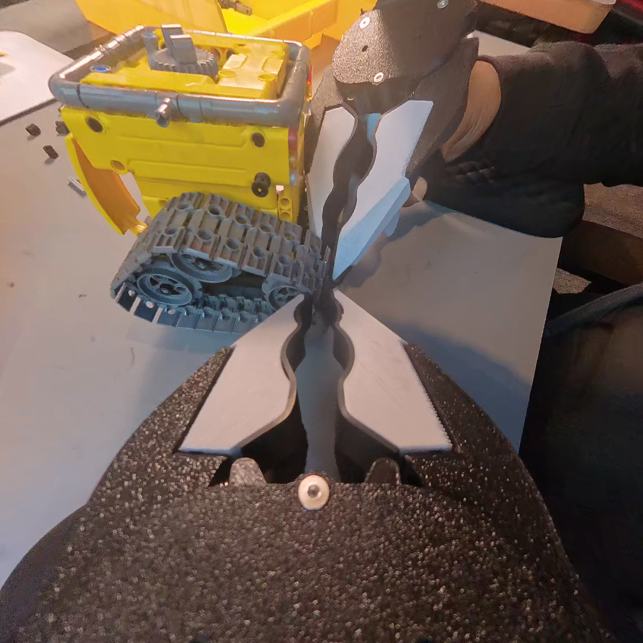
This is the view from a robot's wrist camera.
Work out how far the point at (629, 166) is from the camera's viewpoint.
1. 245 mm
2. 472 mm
1

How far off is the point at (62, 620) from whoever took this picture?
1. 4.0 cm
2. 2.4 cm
1

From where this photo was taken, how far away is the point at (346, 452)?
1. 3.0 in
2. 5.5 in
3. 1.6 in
1

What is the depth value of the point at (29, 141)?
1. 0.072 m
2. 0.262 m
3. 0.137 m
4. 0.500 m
2

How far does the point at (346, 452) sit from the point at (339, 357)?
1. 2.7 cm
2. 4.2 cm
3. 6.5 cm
2

